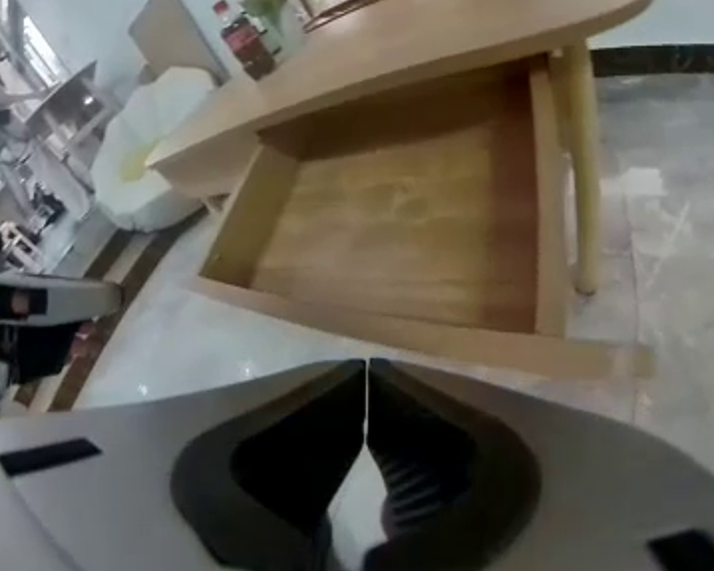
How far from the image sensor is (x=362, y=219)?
0.310 m

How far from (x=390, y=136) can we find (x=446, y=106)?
0.253ft

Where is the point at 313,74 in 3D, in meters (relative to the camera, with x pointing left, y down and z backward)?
(0.057, -0.255, -0.309)

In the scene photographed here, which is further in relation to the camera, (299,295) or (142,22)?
(142,22)

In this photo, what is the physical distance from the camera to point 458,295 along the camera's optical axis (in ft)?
0.772

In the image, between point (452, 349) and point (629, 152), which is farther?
point (629, 152)

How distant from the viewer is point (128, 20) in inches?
41.87

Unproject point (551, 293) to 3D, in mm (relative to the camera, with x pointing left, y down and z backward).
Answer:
(-106, 8, -148)

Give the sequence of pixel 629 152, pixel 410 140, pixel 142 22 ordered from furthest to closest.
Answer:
pixel 142 22, pixel 629 152, pixel 410 140

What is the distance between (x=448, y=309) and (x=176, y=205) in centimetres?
135.3

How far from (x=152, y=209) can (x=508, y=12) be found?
4.710 feet

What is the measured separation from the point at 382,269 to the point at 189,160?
0.446 meters

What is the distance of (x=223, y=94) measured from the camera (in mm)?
604

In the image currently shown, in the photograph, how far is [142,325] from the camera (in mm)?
1107

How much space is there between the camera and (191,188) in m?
0.598

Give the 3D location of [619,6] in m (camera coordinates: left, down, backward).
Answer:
(-0.195, -0.191, -0.113)

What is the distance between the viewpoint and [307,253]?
0.335 metres

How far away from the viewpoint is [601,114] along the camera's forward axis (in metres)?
0.593

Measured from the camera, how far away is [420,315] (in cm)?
24.8

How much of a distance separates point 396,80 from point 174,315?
1.109 metres

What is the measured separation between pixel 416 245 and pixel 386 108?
22.0cm

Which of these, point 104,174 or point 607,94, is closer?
point 607,94

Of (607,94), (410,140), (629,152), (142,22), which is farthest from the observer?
(142,22)
